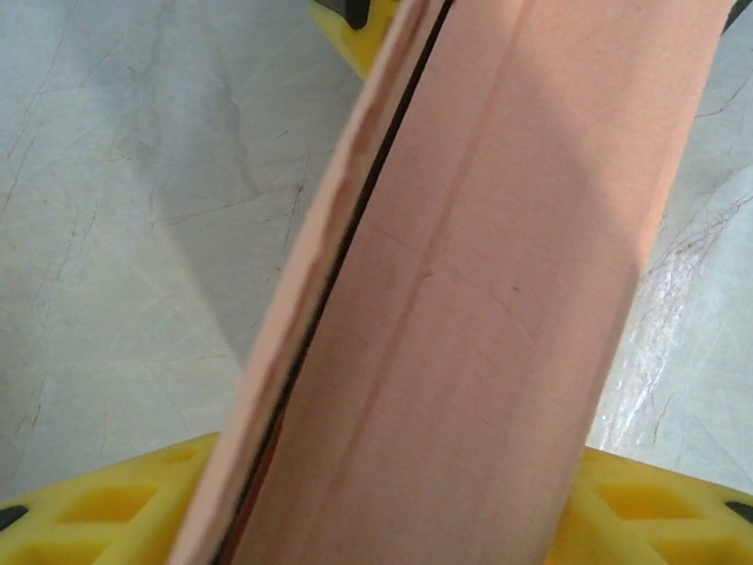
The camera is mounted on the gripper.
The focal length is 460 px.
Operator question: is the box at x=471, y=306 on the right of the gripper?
Yes
